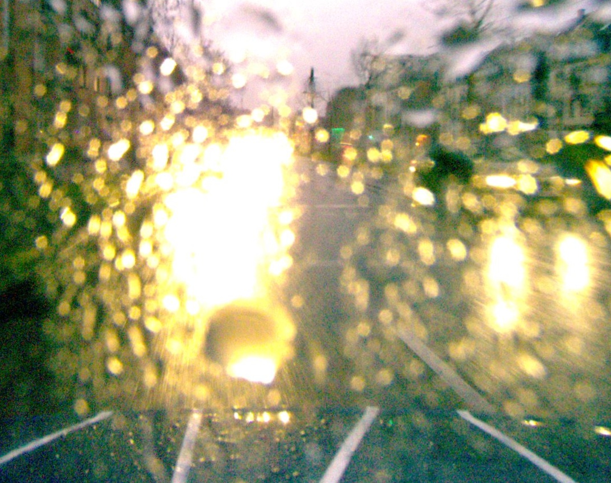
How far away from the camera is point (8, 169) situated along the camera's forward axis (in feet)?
65.2

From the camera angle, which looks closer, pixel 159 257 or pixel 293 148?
pixel 159 257

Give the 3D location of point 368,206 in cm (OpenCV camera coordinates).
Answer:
(129, -83, 1215)

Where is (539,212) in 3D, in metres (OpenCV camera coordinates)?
(4.19, -0.63, 10.84)

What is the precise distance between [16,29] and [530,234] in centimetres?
2171

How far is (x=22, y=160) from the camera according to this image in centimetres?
2223

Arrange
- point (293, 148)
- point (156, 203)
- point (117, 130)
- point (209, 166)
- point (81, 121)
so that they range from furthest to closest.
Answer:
point (293, 148) > point (117, 130) > point (81, 121) > point (209, 166) > point (156, 203)

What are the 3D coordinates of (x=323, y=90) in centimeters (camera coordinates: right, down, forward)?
(127, -1275, 4355)

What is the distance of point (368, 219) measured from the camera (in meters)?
10.4

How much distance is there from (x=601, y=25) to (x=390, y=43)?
47.9 metres

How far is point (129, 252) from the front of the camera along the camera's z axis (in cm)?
752

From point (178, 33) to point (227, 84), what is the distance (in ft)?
46.1

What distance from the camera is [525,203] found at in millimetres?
10825

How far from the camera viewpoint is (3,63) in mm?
19382

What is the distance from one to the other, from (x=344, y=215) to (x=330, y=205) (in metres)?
1.59

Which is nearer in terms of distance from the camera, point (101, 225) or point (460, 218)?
point (101, 225)

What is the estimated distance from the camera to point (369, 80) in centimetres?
3121

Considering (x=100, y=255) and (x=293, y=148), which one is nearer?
(x=100, y=255)

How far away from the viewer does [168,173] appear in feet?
70.5

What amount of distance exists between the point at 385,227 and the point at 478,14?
11687mm

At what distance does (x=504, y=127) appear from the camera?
82.6 metres

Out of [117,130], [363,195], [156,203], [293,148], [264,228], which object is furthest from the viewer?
[293,148]

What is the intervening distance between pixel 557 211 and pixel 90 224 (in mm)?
8704
